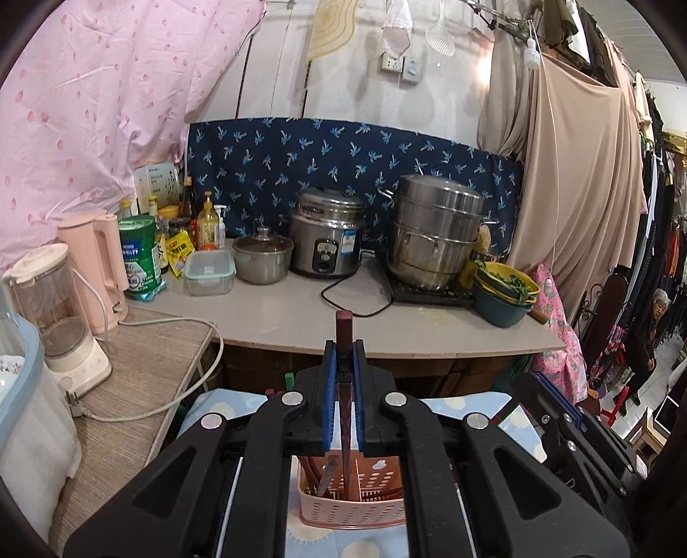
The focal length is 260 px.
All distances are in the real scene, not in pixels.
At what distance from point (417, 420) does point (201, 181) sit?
1.16m

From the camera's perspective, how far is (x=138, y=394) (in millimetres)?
299

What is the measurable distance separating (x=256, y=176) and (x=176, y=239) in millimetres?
411

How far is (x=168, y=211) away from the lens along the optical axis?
2.503 ft

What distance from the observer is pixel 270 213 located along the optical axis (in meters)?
1.04

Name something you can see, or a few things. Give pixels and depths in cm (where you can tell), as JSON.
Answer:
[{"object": "small lidded pot", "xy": [262, 256], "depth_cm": 71.6}, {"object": "pink kettle", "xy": [92, 266]}, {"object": "steel steamer pot", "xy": [434, 236], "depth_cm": 69.1}, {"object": "rice cooker", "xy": [329, 232], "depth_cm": 76.4}, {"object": "dark maroon chopstick", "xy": [344, 339]}, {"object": "green tin", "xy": [138, 253], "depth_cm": 50.6}]

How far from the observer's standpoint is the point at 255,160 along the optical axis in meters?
0.92

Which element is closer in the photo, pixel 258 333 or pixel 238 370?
pixel 258 333

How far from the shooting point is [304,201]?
76.4cm

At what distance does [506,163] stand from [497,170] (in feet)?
0.25

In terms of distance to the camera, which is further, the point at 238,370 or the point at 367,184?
the point at 367,184

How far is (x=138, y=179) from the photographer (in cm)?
65.4

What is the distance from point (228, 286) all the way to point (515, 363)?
1036mm

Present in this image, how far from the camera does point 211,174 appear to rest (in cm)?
93.4

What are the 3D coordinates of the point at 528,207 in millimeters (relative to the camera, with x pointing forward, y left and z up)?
(903, -789, 305)

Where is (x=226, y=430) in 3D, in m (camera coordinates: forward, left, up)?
(0.062, 0.035, -0.045)

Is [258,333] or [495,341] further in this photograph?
[495,341]

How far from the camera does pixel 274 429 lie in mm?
63
